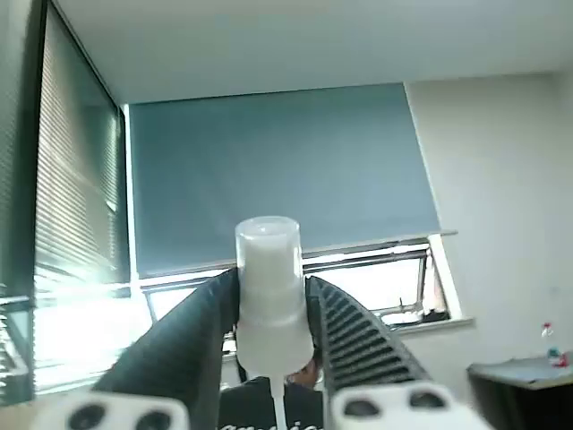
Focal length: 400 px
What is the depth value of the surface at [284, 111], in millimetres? 2164
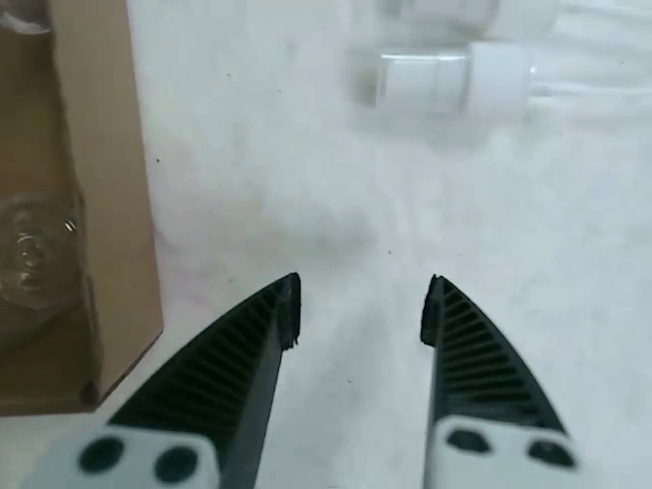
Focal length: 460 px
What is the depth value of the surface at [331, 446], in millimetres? 161
